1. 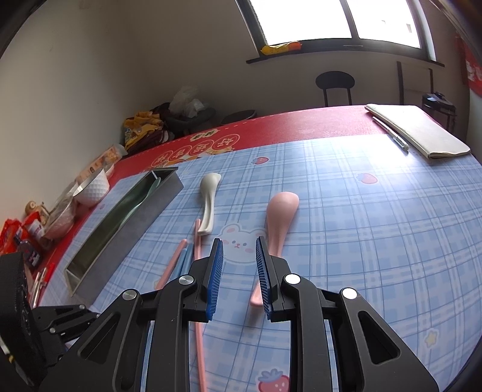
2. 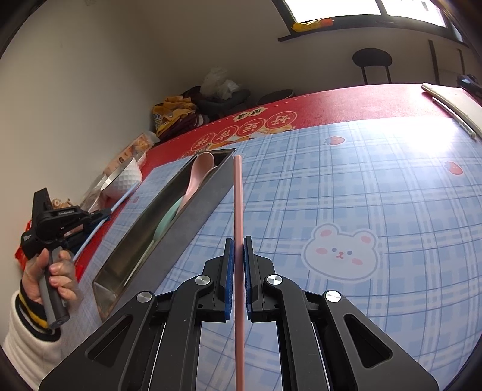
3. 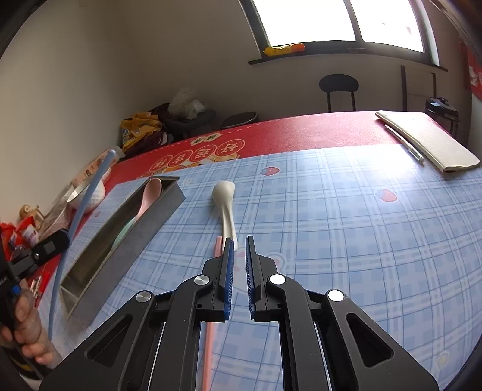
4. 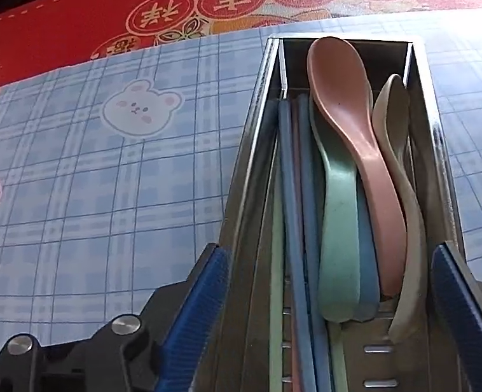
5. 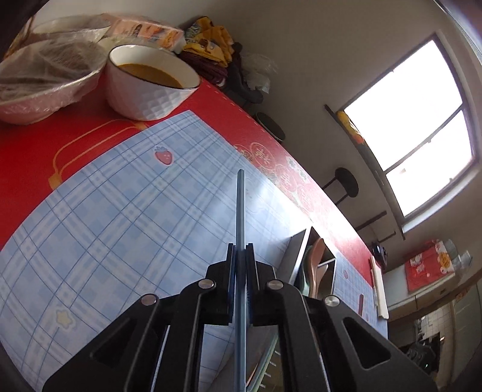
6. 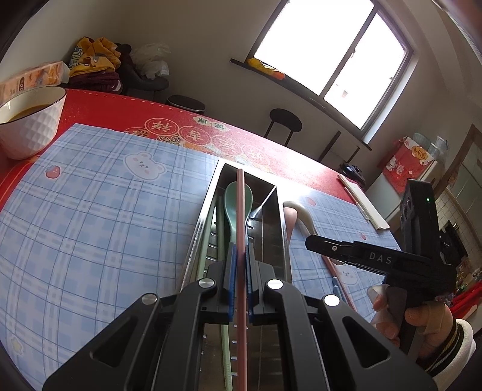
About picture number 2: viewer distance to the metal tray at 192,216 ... 22cm.
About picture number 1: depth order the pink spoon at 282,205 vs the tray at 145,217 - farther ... The tray.
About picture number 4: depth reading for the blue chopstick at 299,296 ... 17cm.
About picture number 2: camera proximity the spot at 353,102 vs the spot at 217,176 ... The spot at 217,176.
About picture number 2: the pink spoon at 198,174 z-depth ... 27cm.
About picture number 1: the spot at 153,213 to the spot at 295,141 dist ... 29cm.
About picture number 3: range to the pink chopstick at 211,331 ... 13cm.
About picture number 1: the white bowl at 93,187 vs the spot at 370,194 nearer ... The spot at 370,194.
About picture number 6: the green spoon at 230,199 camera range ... 23cm.
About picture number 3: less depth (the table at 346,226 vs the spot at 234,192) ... The table at 346,226.
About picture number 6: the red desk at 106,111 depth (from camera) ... 28cm.
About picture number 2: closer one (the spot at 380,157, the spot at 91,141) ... The spot at 380,157.
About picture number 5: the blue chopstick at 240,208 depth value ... 15cm.
